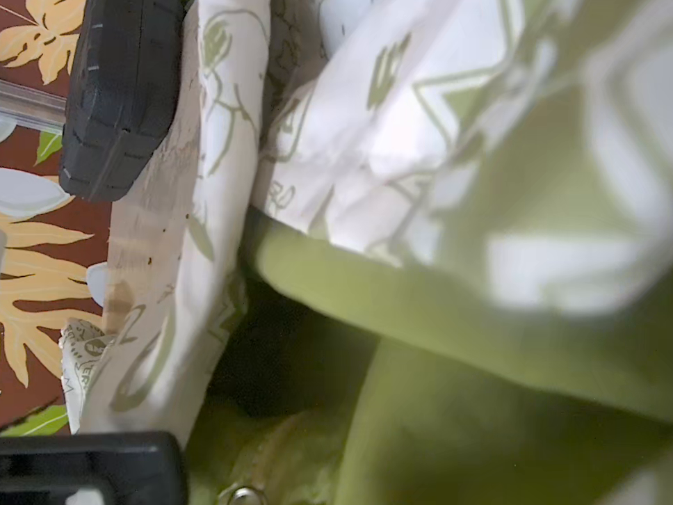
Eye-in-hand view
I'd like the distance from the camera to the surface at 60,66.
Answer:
The estimated depth of the surface at 60,66 from the camera is 57.7cm.
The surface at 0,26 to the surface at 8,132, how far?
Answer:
The distance separating the surface at 0,26 and the surface at 8,132 is roughly 17.4cm.
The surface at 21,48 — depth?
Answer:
Relative to the camera, the surface at 21,48 sits at a depth of 54.6cm.
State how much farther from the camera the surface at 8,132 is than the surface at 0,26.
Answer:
In this image, the surface at 8,132 is behind the surface at 0,26 by roughly 13.3cm.
